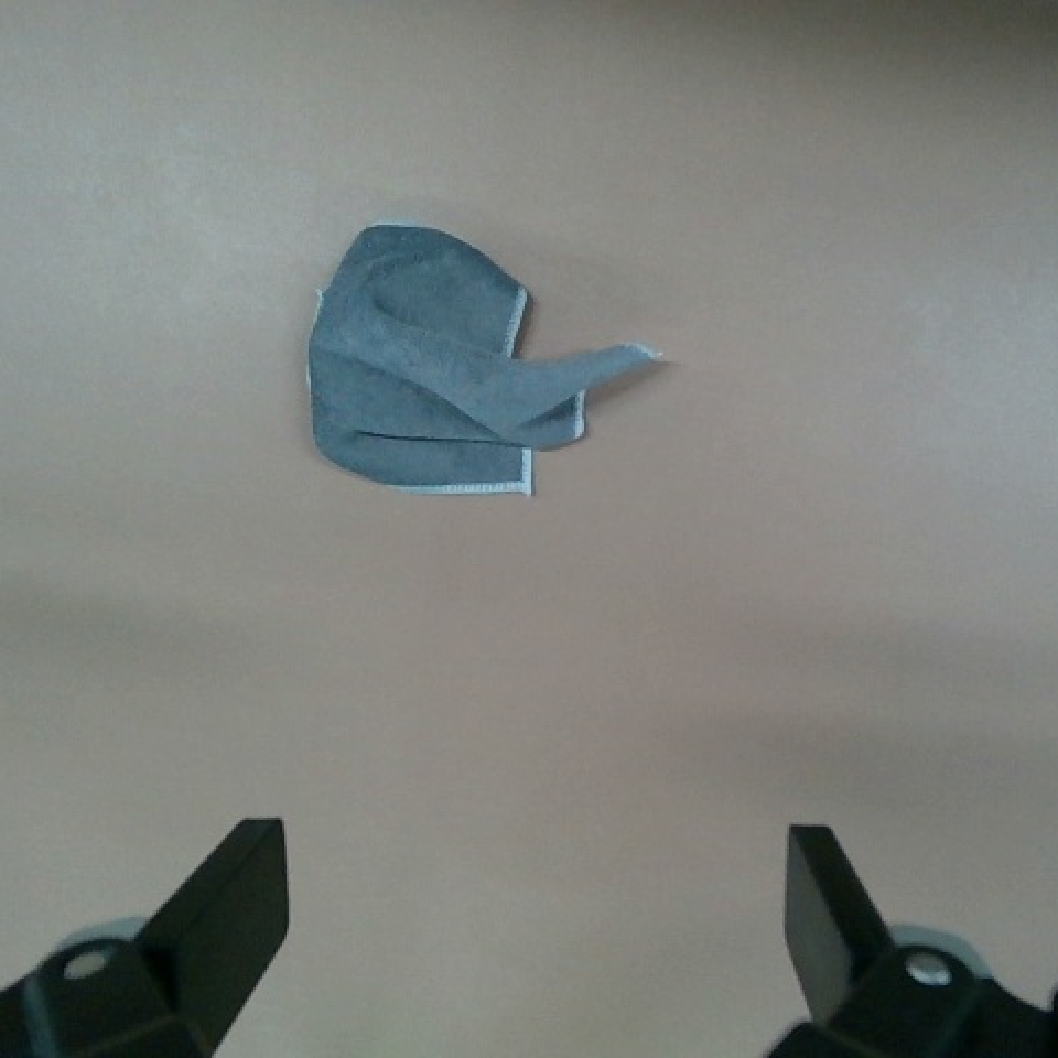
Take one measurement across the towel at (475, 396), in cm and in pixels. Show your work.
Real size ≈ 17.3 cm
Edges: (319, 306), (562, 446)
Size in pixels = √((562 - 319)² + (446 - 306)²) = 280 px
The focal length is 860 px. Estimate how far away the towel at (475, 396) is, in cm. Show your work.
Depth = focal length × real size / size in pixels = 860 × 17.3 / 280 = 53.1 cm
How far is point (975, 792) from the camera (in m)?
0.61
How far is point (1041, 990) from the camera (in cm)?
63.7
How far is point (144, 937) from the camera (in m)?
0.11
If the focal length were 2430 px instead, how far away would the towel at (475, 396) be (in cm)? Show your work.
Depth = focal length × real size / size in pixels = 2430 × 17.3 / 280 = 150.1 cm
